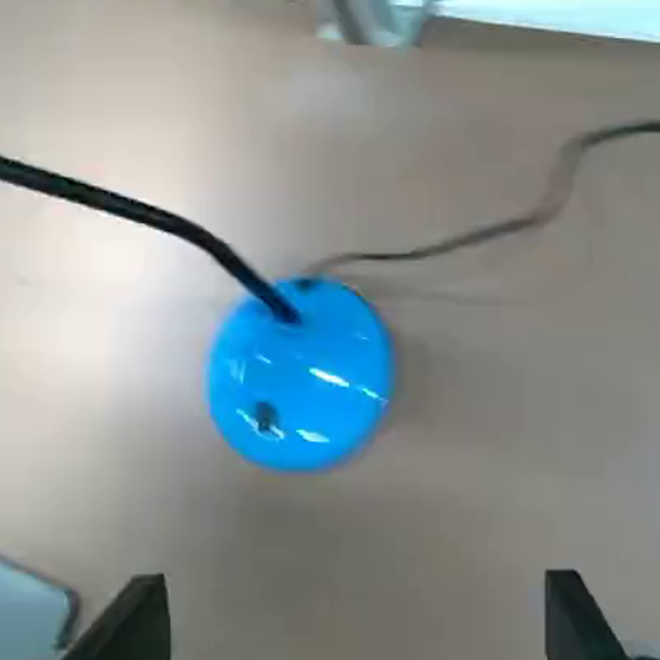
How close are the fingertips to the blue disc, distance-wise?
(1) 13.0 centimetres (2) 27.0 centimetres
2

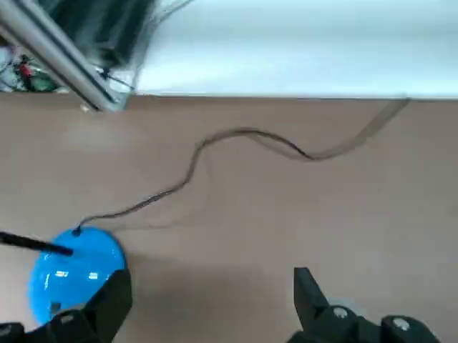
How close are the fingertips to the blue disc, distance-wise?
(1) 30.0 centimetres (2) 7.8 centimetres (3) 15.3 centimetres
1

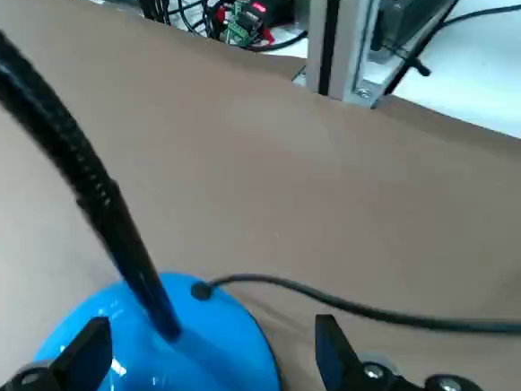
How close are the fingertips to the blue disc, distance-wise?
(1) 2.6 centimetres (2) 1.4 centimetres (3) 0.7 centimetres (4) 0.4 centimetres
1

